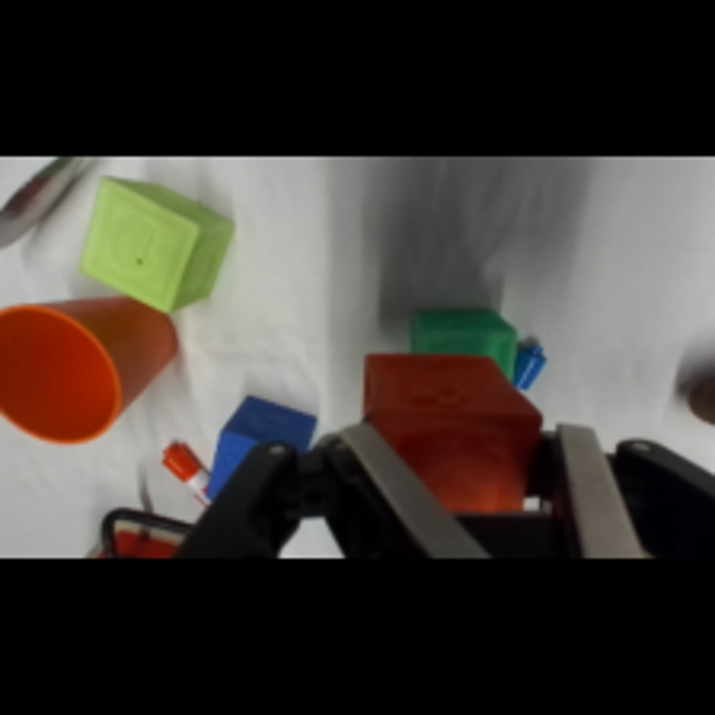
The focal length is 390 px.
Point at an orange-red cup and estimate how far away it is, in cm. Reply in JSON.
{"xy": [68, 371], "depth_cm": 24.5}
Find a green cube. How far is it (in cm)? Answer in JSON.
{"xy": [151, 244], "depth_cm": 20.7}
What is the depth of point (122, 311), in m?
0.228
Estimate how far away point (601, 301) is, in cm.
24.5
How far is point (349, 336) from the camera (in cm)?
26.3
